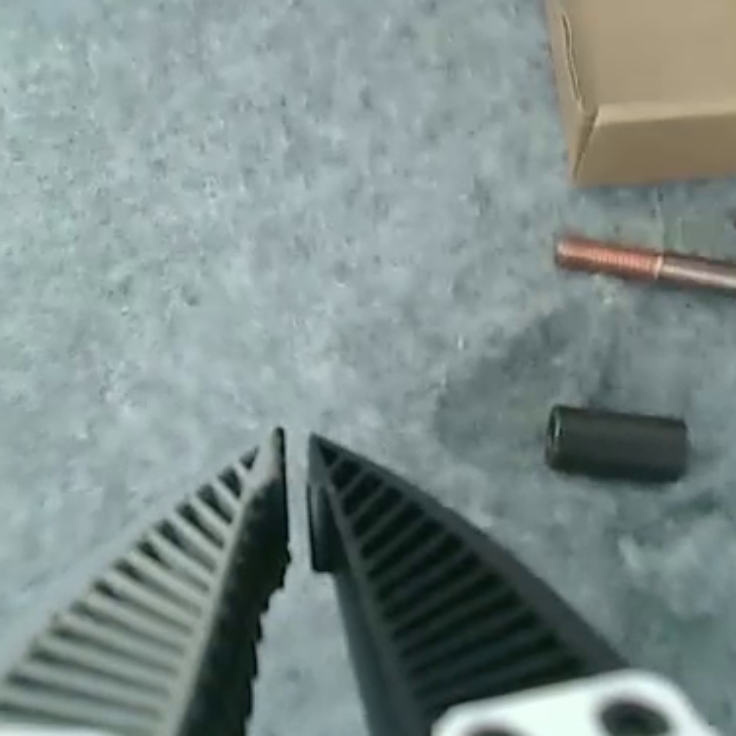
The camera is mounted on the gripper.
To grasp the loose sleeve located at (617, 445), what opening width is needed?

~17 mm

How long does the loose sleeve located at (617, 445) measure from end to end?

~33 mm

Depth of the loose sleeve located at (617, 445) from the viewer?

~215 mm

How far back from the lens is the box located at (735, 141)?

~226 mm

